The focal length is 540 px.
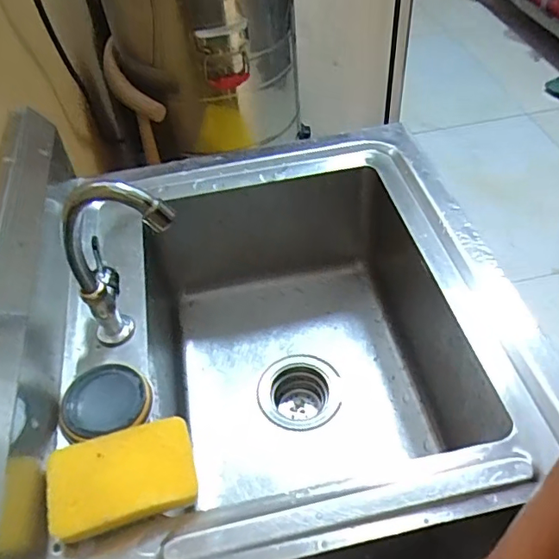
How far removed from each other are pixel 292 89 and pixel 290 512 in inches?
36.54

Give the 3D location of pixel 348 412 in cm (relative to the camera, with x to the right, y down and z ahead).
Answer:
(8.8, 17.2, 69.3)

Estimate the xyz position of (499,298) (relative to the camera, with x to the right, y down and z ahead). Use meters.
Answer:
(0.221, 0.019, 0.540)

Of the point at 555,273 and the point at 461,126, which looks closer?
the point at 555,273

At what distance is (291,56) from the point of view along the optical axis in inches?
41.90

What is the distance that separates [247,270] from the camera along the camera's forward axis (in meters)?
0.819

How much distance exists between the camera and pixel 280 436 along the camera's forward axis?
0.673 metres

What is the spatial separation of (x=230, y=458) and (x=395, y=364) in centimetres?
25.0

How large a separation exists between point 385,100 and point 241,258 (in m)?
1.137

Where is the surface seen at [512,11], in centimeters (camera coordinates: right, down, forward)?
(98.7, -113.3, 227.7)

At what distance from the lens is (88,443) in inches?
17.42

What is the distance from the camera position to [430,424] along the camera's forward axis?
2.153 feet

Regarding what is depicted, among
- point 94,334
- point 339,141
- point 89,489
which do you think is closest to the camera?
point 89,489

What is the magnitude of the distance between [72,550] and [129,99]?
33.60 inches

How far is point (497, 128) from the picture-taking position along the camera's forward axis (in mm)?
2055

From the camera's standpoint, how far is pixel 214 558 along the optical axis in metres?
0.401

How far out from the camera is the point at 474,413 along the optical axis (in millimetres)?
531

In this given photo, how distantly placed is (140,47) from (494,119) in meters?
1.537

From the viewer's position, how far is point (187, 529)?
1.377 feet

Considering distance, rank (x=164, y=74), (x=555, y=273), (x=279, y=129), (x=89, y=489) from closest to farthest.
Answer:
1. (x=89, y=489)
2. (x=164, y=74)
3. (x=279, y=129)
4. (x=555, y=273)

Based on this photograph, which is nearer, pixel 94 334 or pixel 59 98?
pixel 94 334

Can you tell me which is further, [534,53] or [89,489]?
[534,53]

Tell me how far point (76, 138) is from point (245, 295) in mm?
419
